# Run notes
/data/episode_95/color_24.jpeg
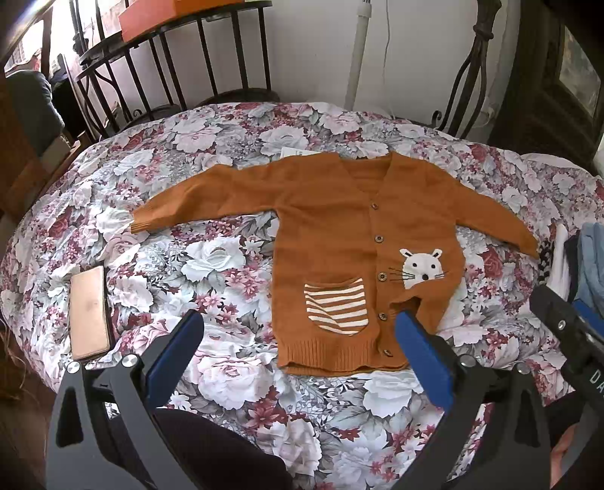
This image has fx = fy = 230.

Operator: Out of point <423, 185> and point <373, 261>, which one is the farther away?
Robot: point <423, 185>
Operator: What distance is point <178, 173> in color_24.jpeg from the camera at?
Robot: 42.9 cm
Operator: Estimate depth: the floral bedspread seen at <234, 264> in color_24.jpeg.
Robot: 35.2 cm
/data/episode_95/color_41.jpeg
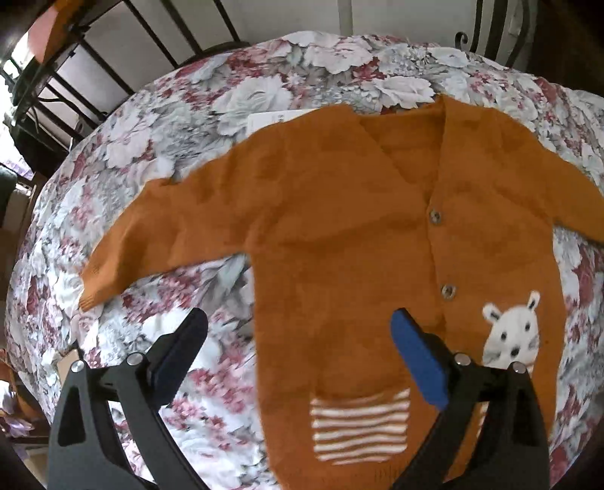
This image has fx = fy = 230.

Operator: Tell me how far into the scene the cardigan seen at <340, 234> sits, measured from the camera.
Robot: 21.4 cm
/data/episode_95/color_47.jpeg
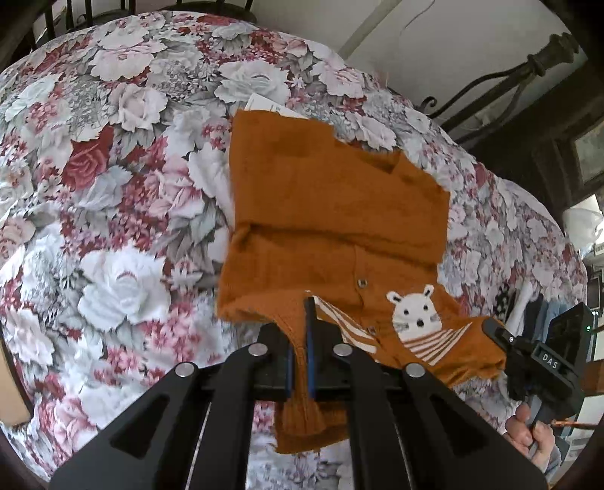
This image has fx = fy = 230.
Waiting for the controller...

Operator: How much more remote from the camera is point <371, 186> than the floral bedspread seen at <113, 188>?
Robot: 11.4 cm
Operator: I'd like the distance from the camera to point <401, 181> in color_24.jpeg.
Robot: 43.6 cm
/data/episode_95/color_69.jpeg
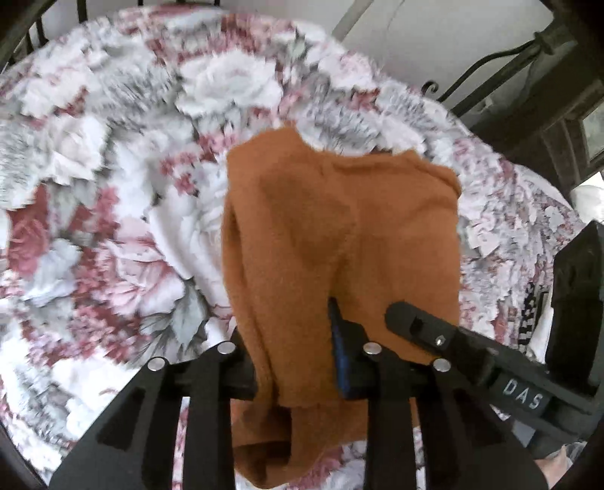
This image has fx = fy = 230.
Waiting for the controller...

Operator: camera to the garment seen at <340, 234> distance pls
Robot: 11.2 cm
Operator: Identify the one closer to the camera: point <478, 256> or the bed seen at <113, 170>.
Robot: the bed seen at <113, 170>
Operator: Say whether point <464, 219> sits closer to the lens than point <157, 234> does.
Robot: no
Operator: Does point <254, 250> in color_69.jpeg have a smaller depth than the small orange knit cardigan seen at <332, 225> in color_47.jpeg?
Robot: yes
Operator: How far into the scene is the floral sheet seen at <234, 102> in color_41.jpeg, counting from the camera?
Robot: 28.8 cm
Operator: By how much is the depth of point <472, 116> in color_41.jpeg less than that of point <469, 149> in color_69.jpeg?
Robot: 5.2 cm
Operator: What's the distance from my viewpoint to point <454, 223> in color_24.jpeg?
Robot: 38.6 cm
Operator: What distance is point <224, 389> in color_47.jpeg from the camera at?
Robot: 5.7 cm
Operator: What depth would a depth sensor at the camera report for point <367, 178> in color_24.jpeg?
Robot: 44.2 cm
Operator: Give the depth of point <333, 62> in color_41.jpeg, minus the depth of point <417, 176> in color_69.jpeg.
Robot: 14.1 cm
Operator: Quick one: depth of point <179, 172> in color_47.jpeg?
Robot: 21.4 cm
